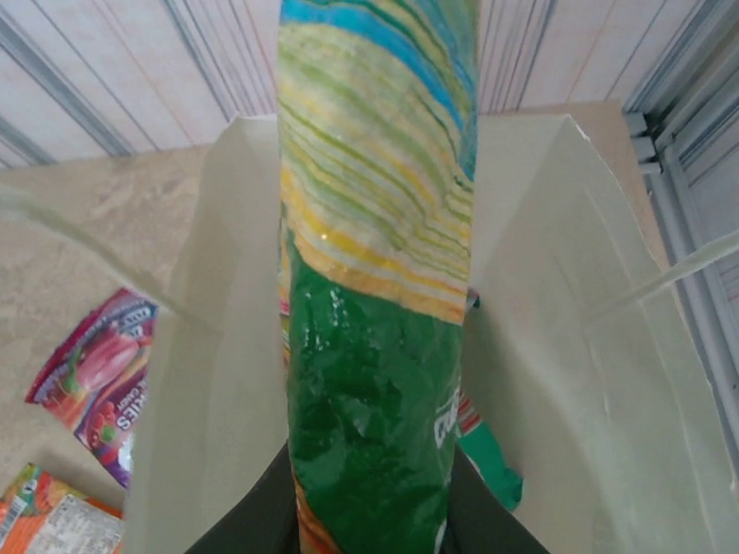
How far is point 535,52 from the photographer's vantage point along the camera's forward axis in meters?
0.39

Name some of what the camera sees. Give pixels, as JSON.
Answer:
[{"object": "green-yellow packet", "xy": [370, 381]}, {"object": "paper bag", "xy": [554, 346]}]

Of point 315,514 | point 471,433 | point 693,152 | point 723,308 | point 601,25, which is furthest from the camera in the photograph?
point 693,152

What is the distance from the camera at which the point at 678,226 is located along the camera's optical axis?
0.42 m

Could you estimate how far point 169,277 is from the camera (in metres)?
0.42

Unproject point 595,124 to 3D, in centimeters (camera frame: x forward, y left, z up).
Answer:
(44.1, -22.3, 14.7)

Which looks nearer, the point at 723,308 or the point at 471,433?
the point at 471,433

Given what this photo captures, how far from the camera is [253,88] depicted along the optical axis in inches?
15.80

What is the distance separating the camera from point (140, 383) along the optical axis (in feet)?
1.19

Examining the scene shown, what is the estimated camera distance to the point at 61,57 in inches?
14.00

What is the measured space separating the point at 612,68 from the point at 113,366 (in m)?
0.50

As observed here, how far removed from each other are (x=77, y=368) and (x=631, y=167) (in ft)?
1.70

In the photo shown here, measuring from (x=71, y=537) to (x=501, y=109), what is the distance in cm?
51.6

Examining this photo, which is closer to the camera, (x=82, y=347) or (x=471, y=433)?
(x=471, y=433)

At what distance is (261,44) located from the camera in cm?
35.8

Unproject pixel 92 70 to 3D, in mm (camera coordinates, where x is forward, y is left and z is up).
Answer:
(370, 225, 167)

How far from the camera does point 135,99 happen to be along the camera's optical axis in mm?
403

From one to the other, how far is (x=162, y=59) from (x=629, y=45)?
0.39 metres
